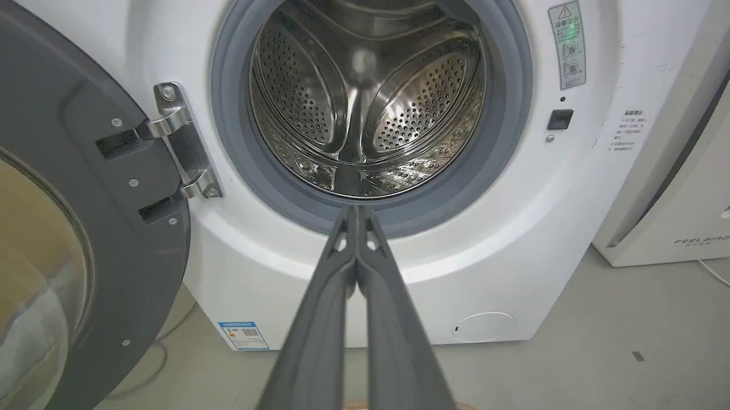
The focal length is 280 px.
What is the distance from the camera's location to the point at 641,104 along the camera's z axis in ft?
0.890

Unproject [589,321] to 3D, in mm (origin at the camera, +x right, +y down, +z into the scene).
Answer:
(508, 275, 605)

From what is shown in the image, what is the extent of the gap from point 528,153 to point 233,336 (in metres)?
0.591

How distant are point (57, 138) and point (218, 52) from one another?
5.89 inches

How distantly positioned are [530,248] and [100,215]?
50.3cm

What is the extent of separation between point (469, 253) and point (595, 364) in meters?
0.410

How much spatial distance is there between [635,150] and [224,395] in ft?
2.503

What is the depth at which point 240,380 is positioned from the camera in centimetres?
55.7

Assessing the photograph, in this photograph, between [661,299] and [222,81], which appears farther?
[661,299]

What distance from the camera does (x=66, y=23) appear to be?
0.229 meters

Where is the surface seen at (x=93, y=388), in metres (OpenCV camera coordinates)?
(-0.307, 0.218, 0.302)

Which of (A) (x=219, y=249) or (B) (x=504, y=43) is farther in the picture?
(A) (x=219, y=249)

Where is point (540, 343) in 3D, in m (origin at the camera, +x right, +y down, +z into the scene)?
(0.375, 0.305, 0.573)

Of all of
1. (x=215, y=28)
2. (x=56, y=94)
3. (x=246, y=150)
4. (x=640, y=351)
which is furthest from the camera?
(x=640, y=351)

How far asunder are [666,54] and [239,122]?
0.430 m

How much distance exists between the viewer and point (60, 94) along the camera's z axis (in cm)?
20.5

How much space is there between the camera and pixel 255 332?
0.527m

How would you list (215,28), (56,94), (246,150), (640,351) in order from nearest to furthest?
(56,94)
(215,28)
(246,150)
(640,351)

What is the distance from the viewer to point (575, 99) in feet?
0.948

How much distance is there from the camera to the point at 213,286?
1.452 feet

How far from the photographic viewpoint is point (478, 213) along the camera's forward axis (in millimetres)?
383

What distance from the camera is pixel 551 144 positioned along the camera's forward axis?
0.320m

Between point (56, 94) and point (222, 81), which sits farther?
point (222, 81)
